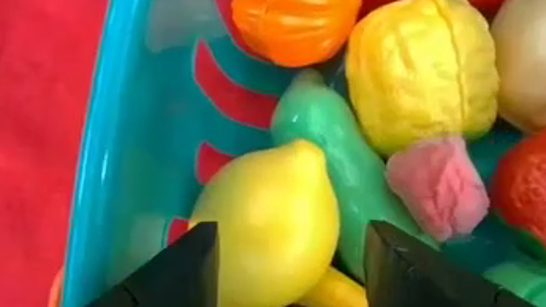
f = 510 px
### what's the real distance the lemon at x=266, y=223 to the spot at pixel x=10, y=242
Roughly 0.114 meters.

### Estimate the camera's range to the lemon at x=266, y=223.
Roughly 0.134 meters.

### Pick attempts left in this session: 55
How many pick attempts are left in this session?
55 pick attempts

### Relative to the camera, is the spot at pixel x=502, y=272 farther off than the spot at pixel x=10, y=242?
No.

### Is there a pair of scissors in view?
No, there are no scissors in view.

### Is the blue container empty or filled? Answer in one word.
Filled

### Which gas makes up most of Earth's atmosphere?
Nitrogen

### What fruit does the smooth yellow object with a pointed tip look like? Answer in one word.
Lemon

